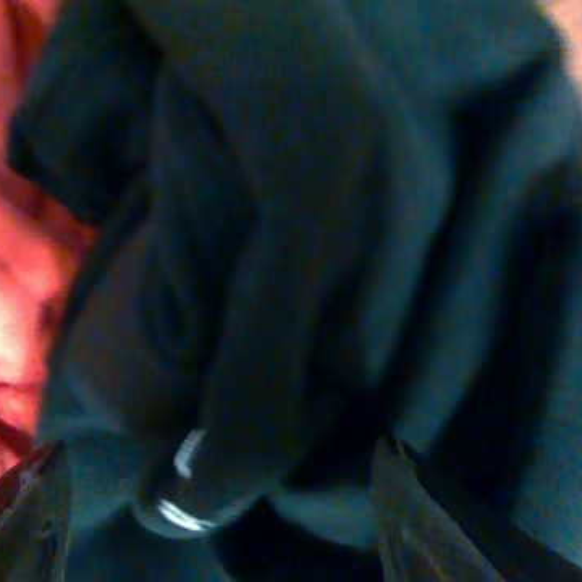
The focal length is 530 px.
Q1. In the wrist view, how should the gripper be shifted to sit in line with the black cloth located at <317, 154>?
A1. 1.6 cm right, 5.6 cm up.

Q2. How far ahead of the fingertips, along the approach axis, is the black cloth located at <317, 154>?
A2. 1.1 cm.

